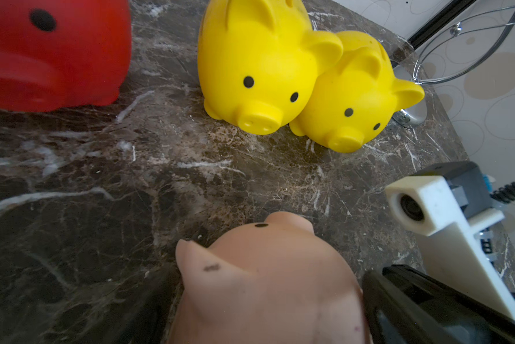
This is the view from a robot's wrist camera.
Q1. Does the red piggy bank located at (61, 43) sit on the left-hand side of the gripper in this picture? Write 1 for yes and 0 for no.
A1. 1

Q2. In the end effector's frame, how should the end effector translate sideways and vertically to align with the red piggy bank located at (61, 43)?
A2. It's 9.4 centimeters left and 9.7 centimeters up in the gripper's frame.

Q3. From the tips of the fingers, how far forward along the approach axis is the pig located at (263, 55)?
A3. Around 8.1 centimeters forward.

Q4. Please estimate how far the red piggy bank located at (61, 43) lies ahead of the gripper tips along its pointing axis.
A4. About 4.2 centimeters.

